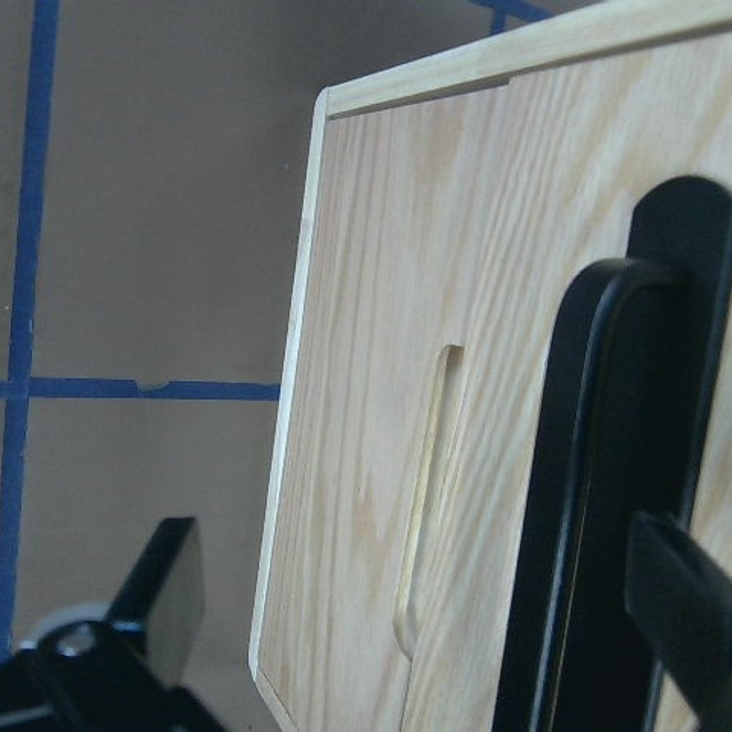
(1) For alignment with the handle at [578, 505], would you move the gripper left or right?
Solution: right
